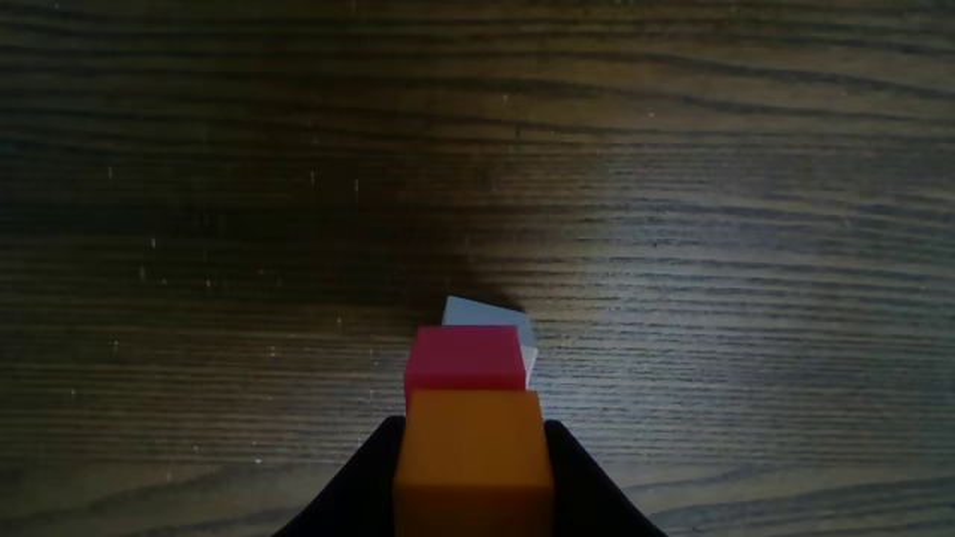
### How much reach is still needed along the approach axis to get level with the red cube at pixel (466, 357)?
The red cube at pixel (466, 357) is 1.6 centimetres ahead.

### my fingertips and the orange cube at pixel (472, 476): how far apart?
2.2 centimetres in a straight line.

